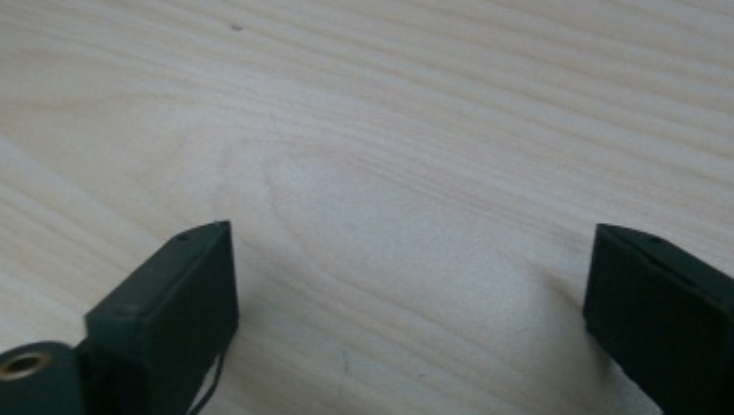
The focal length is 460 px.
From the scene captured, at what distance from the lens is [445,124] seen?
0.423 ft

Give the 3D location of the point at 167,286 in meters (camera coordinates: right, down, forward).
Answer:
(-0.028, 0.011, 0.066)

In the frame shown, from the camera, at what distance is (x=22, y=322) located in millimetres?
104

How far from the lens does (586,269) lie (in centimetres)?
10.9

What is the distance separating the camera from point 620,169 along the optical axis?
0.400 feet

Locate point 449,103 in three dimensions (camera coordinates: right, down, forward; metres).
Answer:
(0.024, -0.030, 0.133)

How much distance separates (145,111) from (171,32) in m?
0.032

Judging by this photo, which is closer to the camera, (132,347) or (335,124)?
(132,347)

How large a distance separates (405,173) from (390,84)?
0.102 feet

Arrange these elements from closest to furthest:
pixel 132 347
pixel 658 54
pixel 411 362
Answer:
pixel 132 347
pixel 411 362
pixel 658 54

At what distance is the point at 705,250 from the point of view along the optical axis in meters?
0.111

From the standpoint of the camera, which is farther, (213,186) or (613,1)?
(613,1)

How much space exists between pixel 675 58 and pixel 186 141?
0.482 feet

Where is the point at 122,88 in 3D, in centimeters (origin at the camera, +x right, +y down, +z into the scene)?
(-7.2, -3.5, 13.6)

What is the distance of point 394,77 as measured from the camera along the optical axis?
13.7cm

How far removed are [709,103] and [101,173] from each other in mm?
171

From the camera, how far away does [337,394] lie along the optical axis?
0.096 meters

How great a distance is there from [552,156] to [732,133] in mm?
53

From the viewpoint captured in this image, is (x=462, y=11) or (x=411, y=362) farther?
(x=462, y=11)

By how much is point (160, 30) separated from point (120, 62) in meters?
0.017

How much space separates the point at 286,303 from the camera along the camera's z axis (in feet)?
0.346

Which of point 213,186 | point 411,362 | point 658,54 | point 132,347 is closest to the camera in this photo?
point 132,347

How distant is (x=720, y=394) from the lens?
0.060m
